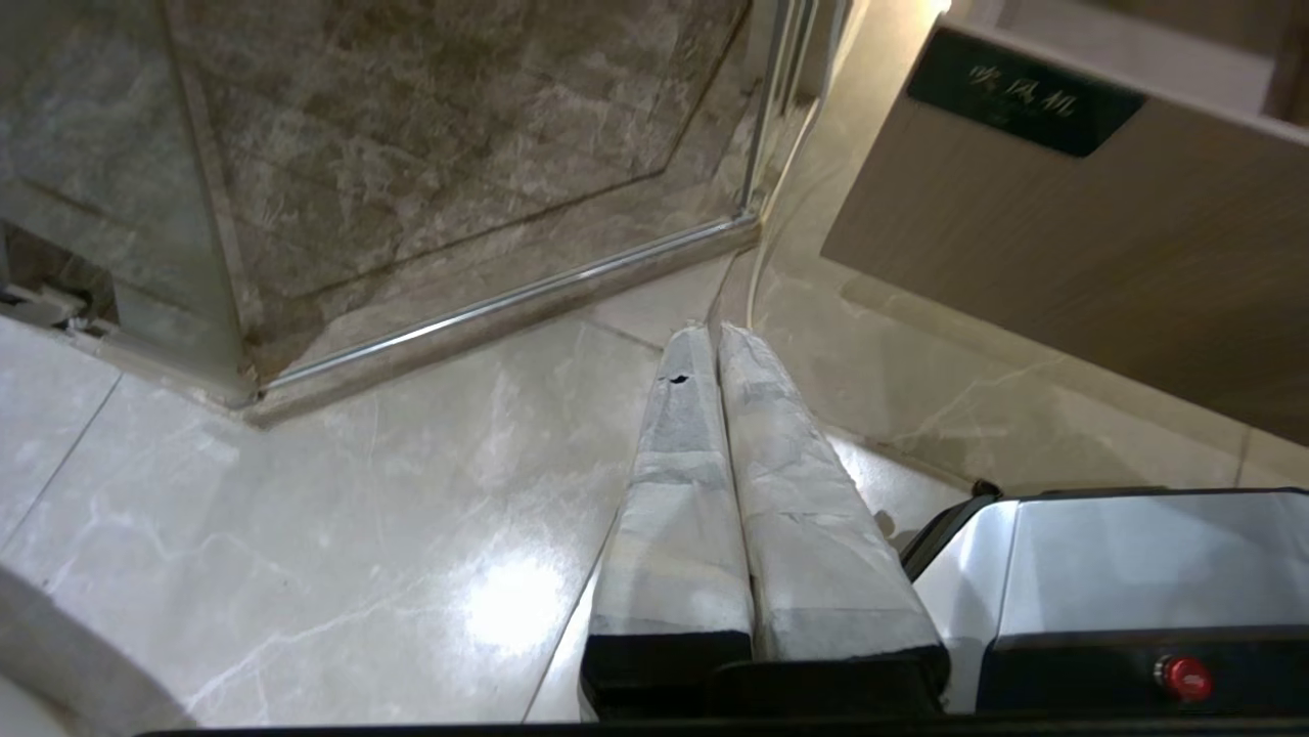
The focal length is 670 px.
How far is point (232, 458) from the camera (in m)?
0.663
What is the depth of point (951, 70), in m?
0.307
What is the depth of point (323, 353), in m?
0.671
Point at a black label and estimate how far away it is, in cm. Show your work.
Location: (1023, 90)
Edges: (920, 62), (1118, 128)
Apparent size = sqrt((1118 - 920)^2 + (128 - 62)^2) = 209 px
Actual size: about 9.4 cm
Distance = focal length * actual size / apparent size = 670 * 9.4 / 209 = 30.1 cm
